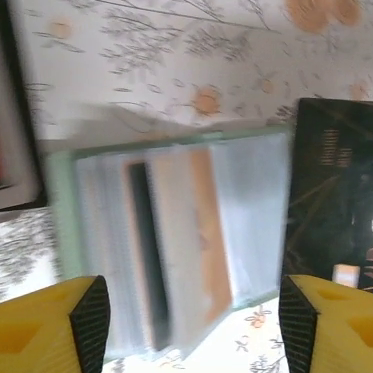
the dark card at <359, 181> axial distance ahead of gripper (centimeters) ... 6
the dark card at <359, 181> horizontal side vs hand ... right
